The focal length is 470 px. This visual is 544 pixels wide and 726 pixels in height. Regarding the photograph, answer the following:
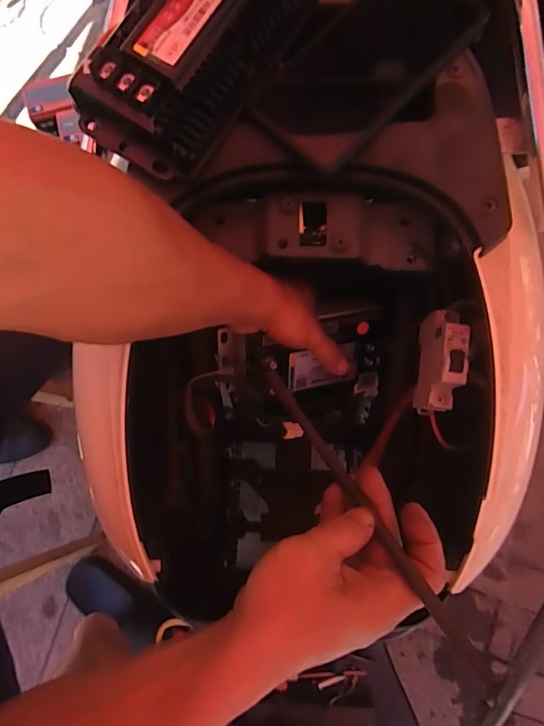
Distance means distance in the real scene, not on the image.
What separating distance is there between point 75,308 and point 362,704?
61.2 cm

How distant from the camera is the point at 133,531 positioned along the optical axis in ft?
1.091

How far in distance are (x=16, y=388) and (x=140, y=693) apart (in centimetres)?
38.3

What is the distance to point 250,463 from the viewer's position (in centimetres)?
68.4

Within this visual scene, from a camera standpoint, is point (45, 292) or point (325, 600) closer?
point (45, 292)

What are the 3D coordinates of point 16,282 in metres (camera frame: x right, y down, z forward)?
(-0.099, -0.031, 0.183)

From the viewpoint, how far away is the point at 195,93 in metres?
0.289

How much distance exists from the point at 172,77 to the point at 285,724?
68.4 cm

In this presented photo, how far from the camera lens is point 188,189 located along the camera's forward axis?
0.316 metres

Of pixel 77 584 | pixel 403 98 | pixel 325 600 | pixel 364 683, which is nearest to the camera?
pixel 325 600

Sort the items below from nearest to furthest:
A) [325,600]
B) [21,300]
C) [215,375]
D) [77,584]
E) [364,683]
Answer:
[21,300] → [325,600] → [215,375] → [364,683] → [77,584]

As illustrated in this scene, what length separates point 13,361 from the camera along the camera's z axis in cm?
49.2

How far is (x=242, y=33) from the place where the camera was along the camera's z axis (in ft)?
0.970

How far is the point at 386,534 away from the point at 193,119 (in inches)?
11.03

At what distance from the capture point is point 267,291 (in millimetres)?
351

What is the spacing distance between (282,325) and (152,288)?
0.157 metres

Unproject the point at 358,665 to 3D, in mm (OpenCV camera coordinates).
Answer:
(109, 384, 599)

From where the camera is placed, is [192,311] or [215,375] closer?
[192,311]

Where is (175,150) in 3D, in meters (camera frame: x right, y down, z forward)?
(-0.059, -0.130, 0.287)

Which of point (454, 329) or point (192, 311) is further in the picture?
point (454, 329)

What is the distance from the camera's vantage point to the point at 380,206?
0.351 metres

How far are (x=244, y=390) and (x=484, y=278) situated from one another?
0.686 feet

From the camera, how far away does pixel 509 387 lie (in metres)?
0.314
